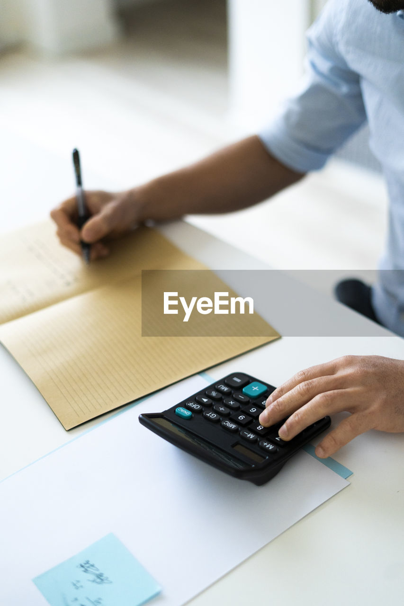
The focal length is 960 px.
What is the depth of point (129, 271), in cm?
104.5
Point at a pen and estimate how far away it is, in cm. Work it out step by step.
Pixel: (81, 205)
Endpoints: (75, 149), (87, 264)
Apparent size = √((87 - 75)² + (264 - 149)²) = 116 px
Physical size ≈ 13.2 cm
Distance from the camera = focal length × physical size / apparent size = 960 × 13.2 / 116 = 109.2 cm
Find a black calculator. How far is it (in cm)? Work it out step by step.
Pixel: (231, 429)
Endpoints: (140, 414), (304, 443)
Apparent size = √((304 - 140)² + (443 - 414)²) = 167 px
Physical size ≈ 14.3 cm
Distance from the camera = focal length × physical size / apparent size = 960 × 14.3 / 167 = 82.2 cm
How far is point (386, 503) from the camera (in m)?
0.789
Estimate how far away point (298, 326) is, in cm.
95.7
